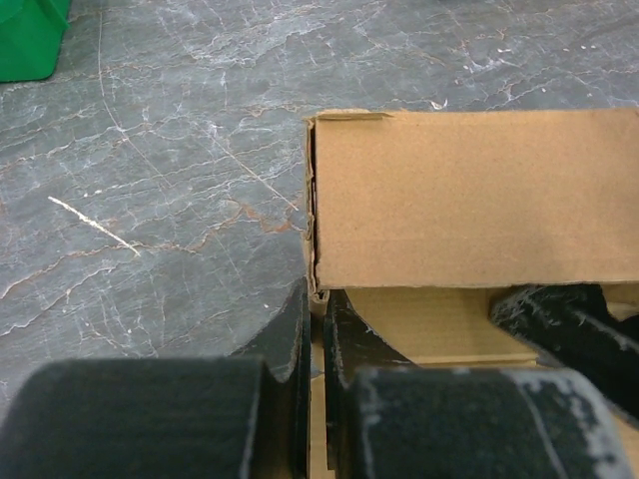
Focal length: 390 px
how much further is the surface at (179, 218) than the surface at (503, 268) from the cam
Use metres. Roughly is fine. Answer: 0.12 metres
Estimate the distance from the camera to the surface at (408, 101). Use metres. Roughly is fine. Answer: 0.25 metres
Which is closer: the surface at (96, 299), the surface at (108, 71)? Answer: the surface at (96, 299)
